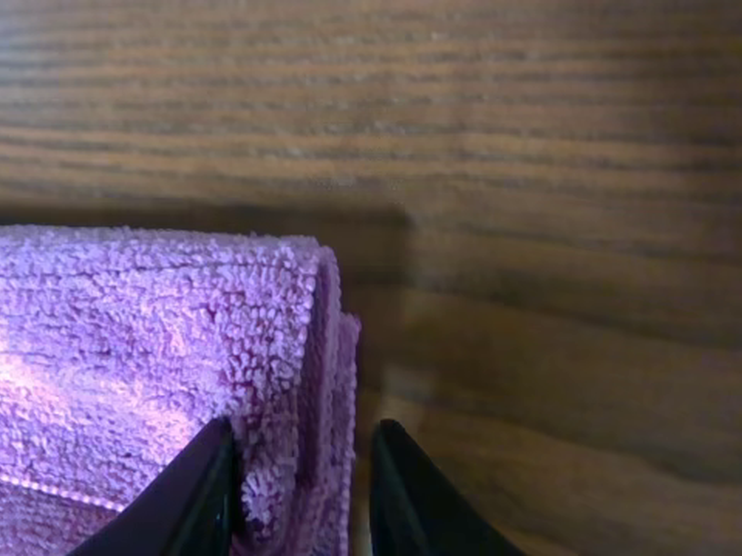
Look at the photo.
Q1. To line the hand up with the purple fabric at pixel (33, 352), how far left or right, and how far up or down? Reply in plain English.
A1. Before approaching the purple fabric, the arm must first move 2.6 inches to the left and 0.2 inches up.

Q2. What's the approach distance from the fingertips to the purple fabric? Reply in plain English.
A2. The forward distance from the fingertips along the approach axis to the purple fabric is 1.2 inches.

